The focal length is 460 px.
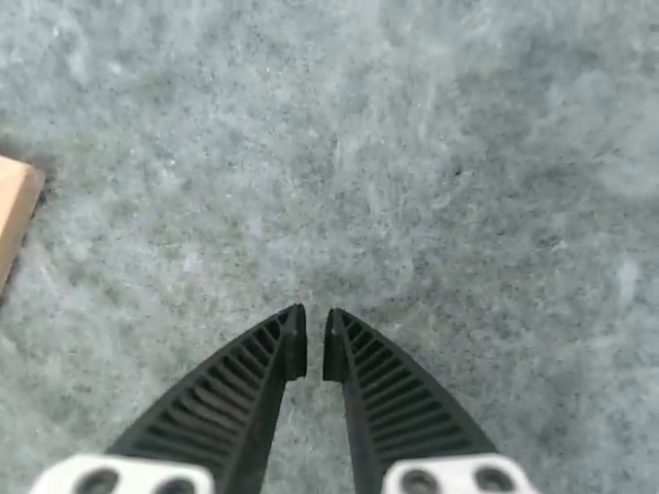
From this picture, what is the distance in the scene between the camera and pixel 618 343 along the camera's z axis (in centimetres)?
13.8

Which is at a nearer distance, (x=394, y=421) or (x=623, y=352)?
(x=394, y=421)

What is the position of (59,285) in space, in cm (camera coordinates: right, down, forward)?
(-8.6, 1.2, 14.2)

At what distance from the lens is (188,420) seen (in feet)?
0.285

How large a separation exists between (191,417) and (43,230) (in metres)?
0.093

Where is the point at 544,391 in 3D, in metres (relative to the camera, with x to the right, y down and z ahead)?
(0.060, 0.042, 0.136)

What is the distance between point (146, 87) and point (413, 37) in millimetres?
87

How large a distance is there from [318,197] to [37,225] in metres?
0.087

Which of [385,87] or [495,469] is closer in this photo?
[495,469]

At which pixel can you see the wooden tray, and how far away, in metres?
(15, 211), 0.138 metres

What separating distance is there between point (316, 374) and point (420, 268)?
0.146 ft

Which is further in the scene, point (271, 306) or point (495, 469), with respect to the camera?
point (271, 306)

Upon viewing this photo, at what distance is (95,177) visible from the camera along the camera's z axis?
5.75 inches

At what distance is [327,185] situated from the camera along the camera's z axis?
14.5 cm

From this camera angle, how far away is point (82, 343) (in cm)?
14.0

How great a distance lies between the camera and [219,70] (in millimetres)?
151

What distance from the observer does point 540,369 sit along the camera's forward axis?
0.450 feet

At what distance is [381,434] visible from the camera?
0.281 feet
